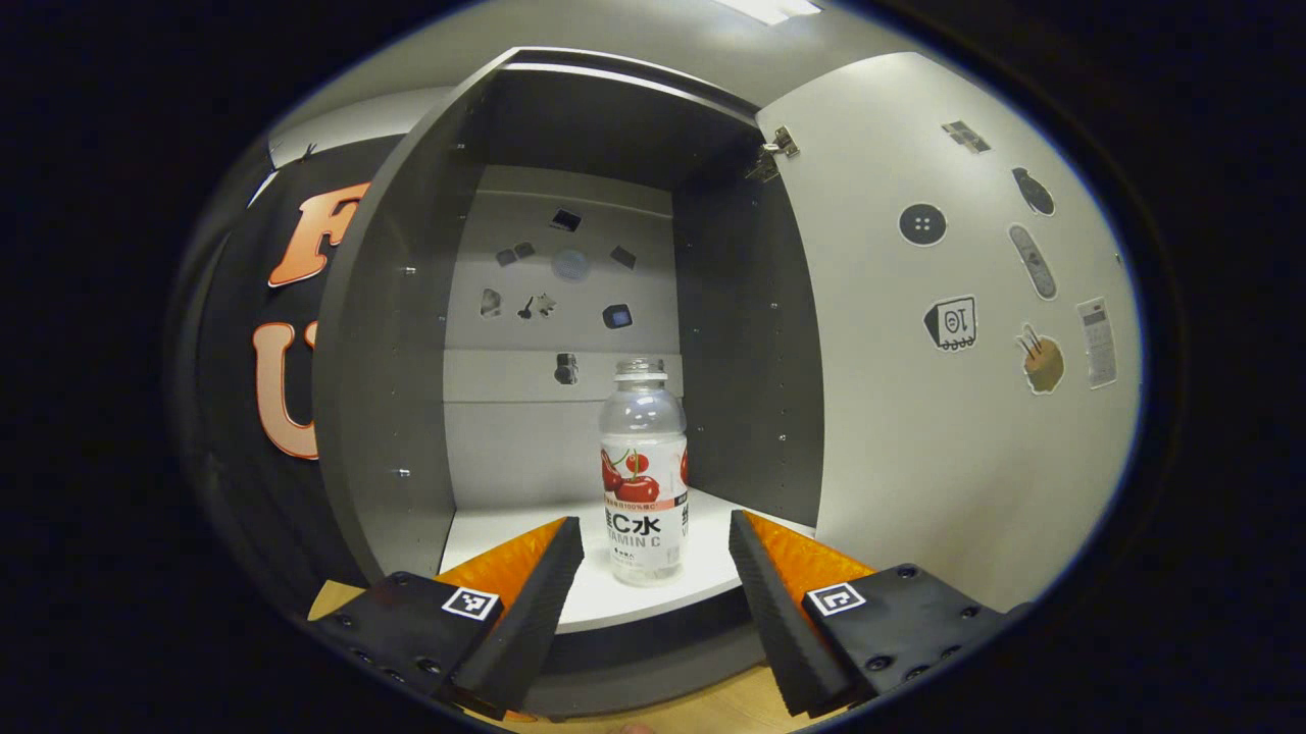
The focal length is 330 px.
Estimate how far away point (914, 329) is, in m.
0.186
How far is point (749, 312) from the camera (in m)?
0.397
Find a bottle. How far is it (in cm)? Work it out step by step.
Pixel: (641, 419)
Edge pixels: (602, 473), (687, 470)
Size in the image = sqrt((687 - 602)^2 + (473 - 470)^2) = 85 px
Real size: about 6.1 cm
Depth = focal length * real size / size in the image = 330 * 6.1 / 85 = 23.7 cm
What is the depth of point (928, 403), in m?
0.175
